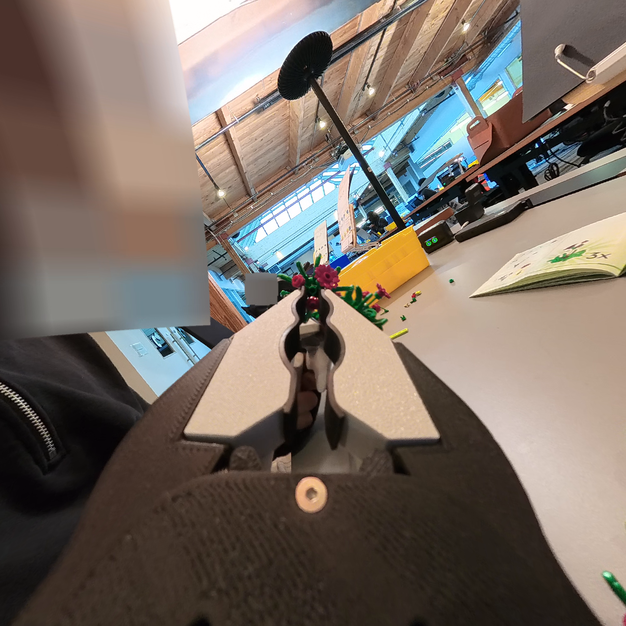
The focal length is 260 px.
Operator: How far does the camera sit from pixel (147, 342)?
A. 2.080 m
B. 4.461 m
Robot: B
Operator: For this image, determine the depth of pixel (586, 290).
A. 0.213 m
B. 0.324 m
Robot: A
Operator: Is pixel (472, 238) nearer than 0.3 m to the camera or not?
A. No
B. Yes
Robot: A
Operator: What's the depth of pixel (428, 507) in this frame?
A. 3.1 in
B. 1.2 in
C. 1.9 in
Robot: C
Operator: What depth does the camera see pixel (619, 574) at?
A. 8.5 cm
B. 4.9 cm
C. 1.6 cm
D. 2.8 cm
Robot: A
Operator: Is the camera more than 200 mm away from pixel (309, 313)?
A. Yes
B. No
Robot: B
